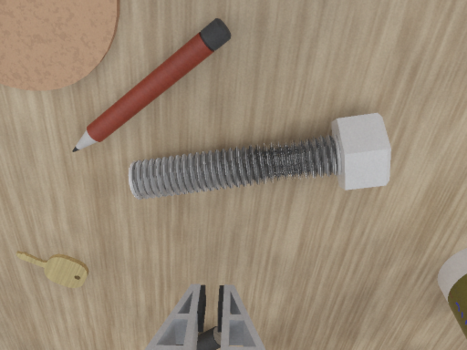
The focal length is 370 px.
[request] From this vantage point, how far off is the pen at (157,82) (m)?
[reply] Approximately 0.160 metres.
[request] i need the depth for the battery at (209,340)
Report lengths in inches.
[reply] Approximately 10.2 inches.
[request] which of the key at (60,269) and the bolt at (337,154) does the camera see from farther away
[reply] The key.
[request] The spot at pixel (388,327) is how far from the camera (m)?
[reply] Approximately 0.259 metres.
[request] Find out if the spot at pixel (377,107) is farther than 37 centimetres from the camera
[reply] No.
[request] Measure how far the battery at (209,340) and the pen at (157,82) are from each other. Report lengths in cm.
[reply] Approximately 18.6 centimetres.
